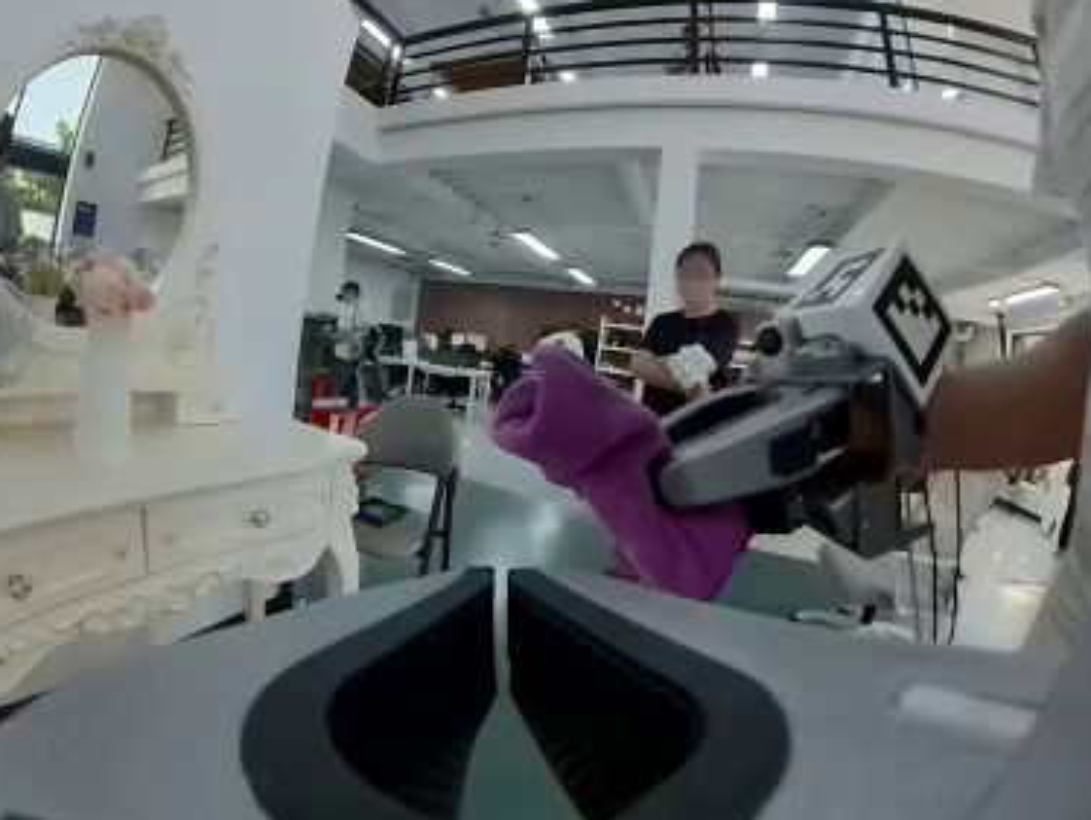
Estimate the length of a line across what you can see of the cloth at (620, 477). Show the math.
Physical span ≈ 4.3 cm
Edge pixels: (593, 507), (661, 434)
Span in the image = √((661 - 593)² + (507 - 434)²) = 100 px
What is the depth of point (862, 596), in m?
1.297
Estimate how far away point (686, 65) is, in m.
2.498
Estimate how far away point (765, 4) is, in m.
2.218
